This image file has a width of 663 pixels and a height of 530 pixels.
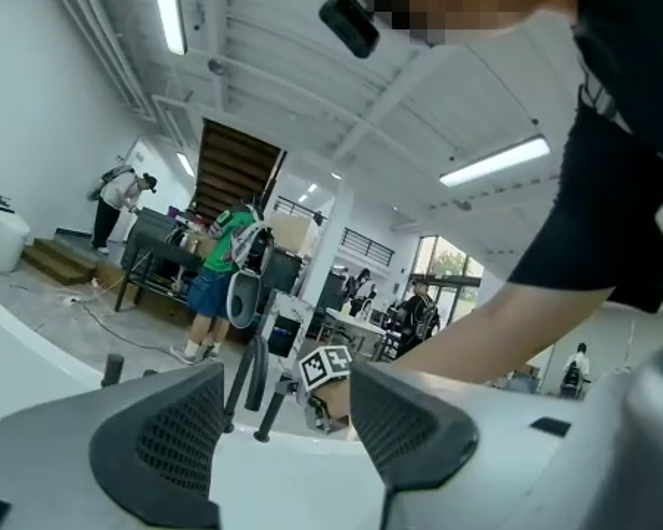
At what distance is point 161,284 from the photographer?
2060 millimetres

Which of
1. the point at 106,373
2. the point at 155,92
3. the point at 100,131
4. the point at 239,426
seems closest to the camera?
the point at 106,373

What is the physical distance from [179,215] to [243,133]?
1.631m

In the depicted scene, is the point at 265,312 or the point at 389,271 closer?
the point at 265,312

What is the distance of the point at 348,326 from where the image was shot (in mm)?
2815

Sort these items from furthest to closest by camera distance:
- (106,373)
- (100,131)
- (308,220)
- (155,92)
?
(308,220) > (155,92) > (100,131) > (106,373)

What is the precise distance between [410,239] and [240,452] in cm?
516.2

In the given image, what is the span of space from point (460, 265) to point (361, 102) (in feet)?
14.770

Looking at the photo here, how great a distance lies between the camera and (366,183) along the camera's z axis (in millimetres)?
3184

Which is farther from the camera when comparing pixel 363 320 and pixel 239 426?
pixel 363 320

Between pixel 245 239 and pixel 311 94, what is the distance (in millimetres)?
1512

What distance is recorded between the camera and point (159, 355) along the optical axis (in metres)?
1.390

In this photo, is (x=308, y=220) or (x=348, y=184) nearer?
(x=348, y=184)

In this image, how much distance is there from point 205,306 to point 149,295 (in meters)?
1.223

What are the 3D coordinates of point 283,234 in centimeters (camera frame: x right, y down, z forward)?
(-96.5, -62.1, 441.8)

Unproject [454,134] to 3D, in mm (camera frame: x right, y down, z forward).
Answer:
(1320, -1318, 2030)

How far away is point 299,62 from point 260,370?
2.519 m

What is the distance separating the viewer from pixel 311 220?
4.330 meters

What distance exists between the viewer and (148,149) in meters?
3.196

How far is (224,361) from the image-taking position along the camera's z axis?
1.891m

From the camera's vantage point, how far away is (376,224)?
484.6 cm

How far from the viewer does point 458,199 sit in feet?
10.292

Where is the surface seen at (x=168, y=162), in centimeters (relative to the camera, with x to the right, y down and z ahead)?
(-352.1, -230.9, 379.7)
